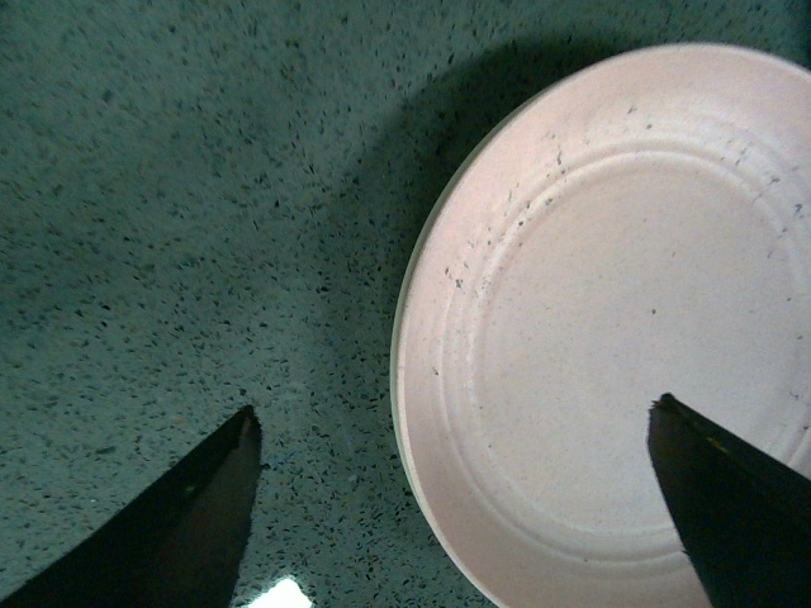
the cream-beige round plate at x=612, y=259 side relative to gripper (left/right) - Right
